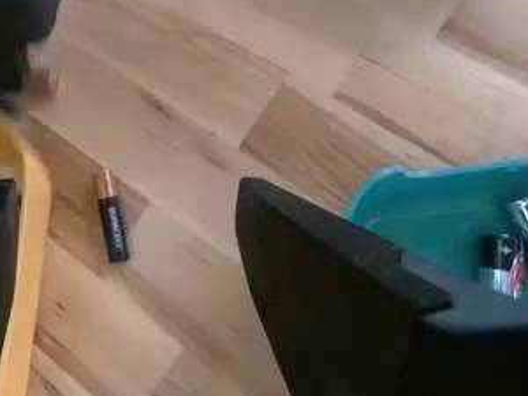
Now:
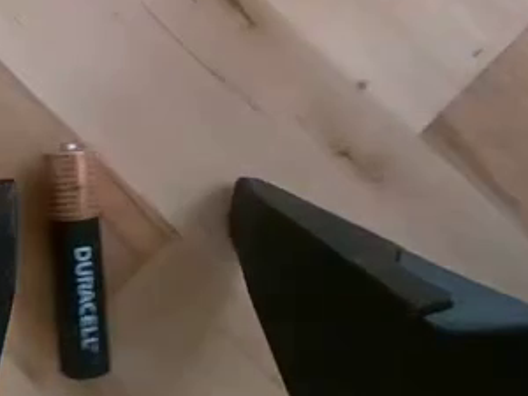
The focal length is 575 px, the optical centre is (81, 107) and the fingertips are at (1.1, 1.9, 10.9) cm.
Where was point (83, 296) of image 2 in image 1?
[114, 227]
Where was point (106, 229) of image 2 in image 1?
[121, 203]
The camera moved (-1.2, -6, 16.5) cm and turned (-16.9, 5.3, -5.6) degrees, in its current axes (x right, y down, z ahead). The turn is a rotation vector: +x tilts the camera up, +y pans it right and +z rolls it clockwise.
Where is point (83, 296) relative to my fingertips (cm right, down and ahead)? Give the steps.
In image 1: (114, 227)
Lens distortion: small
With the camera's turn undone = (114, 227) rotated by (16.9, -5.3, 5.6) degrees = (57, 56)
Parallax in y = 56 - 296 = -240 px
Pixels from centre = 56 - 107 = -51 px
Depth = (focal length * move down - pixels from centre * move ahead) / parallax = (575 * (-6) - (-51) * 16.5) / (-240) = (-3450 - (-841.5)) / (-240) = -2608.5 / (-240) = 10.9 cm
Right of the camera = (x - centre x) * depth / focal length = (83 - 81) * 10.9 / 575 = 0.0 cm
Down from the camera = (y - centre y) * depth / focal length = (296 - 107) * 10.9 / 575 = 3.6 cm
From the fingertips = (right, down, depth) - fingertips = (0.0, 3.6, 10.9) - (1.1, 1.9, 10.9) = (-1.1, 1.7, 0.0) cm
Would the fingertips close on that exact spot? maybe
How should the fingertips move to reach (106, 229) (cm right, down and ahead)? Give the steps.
In image 1: (121, 203)
Lens distortion: small
With the camera's turn undone = (121, 203) rotated by (16.9, -5.3, 5.6) degrees = (66, 33)
Parallax in y = 33 - 229 = -196 px
Pixels from centre = 33 - 107 = -74 px
Depth = (focal length * move down - pixels from centre * move ahead) / parallax = (575 * (-6) - (-74) * 16.5) / (-196) = (-3450 - (-1221)) / (-196) = -2229 / (-196) = 11.4 cm
Right of the camera = (x - centre x) * depth / focal length = (106 - 81) * 11.4 / 575 = 0.5 cm
Down from the camera = (y - centre y) * depth / focal length = (229 - 107) * 11.4 / 575 = 2.4 cm
From the fingertips = (right, down, depth) - fingertips = (0.5, 2.4, 11.4) - (1.1, 1.9, 10.9) = (-0.6, 0.5, 0.5) cm
Would the fingertips close on that exact spot? yes
